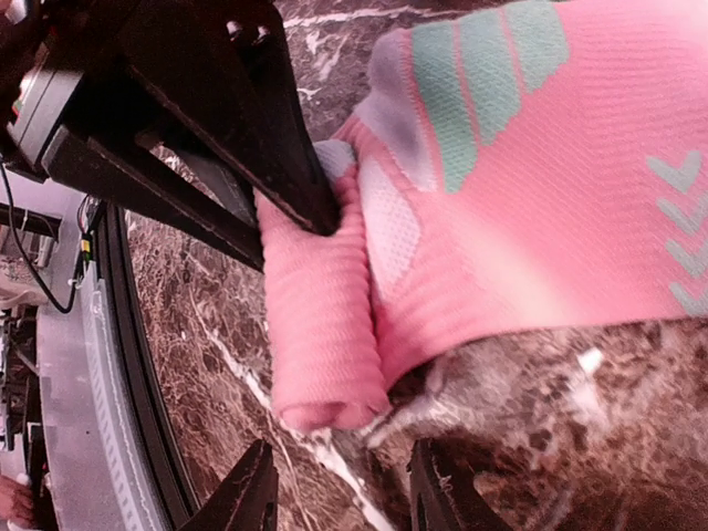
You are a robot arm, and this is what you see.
Quick one: depth of the spot at pixel (511, 284)?
Answer:
3.3 in
Which of the spot at pixel (42, 301) and the spot at pixel (623, 73) is the camera farther from?
Answer:
the spot at pixel (42, 301)
Tell me by how much the spot at pixel (195, 356) is farther from the camera than the spot at pixel (391, 273).
Answer:
3.2 in
I want to know how far the spot at pixel (42, 301) is from the spot at pixel (623, 73).
Answer:
31.9 in
Please verify whether the lens is less than 5 in from the spot at pixel (523, 319). Answer yes or no.
Answer:
yes
What's the distance to the spot at pixel (425, 169) from the camera position?
Answer:
3.8 in
Next, the distance between the spot at pixel (511, 284) and the spot at pixel (195, 356).
Answer:
6.1 in
